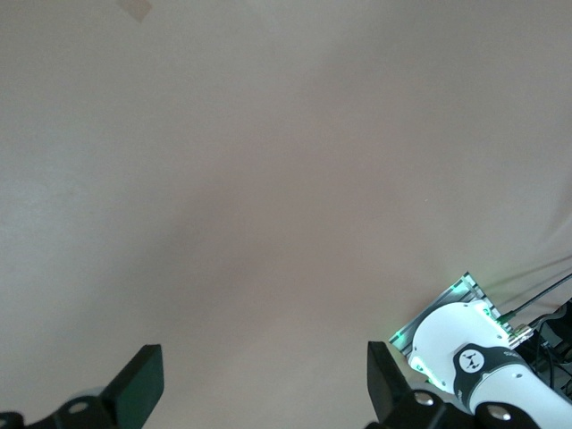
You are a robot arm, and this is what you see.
Which sits closer to the camera, the spot at (354, 383) or the spot at (554, 63), in this frame?
Answer:
The spot at (554, 63)
How far off is the spot at (505, 198) from whoever took this picture?
Answer:
Around 59.7 centimetres
how far past the spot at (208, 130) is the spot at (234, 368), depth-wise
Answer:
Around 15.6 centimetres
Nearer to camera: the spot at (525, 162), or the spot at (297, 172)?
Answer:
The spot at (297, 172)
From the spot at (354, 383), how far is the spot at (297, 172)?
Answer:
Around 45.4 centimetres
